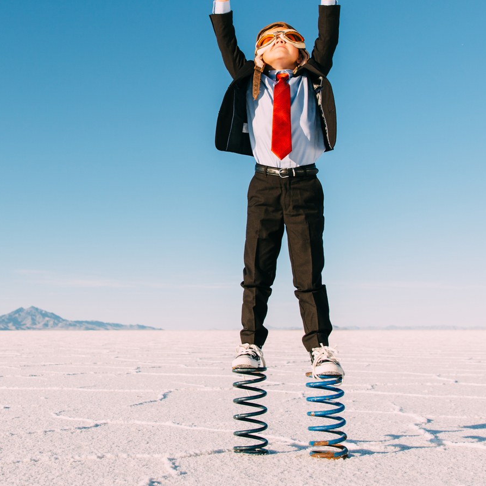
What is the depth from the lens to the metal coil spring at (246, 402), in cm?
208.8
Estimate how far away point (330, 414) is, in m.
2.025
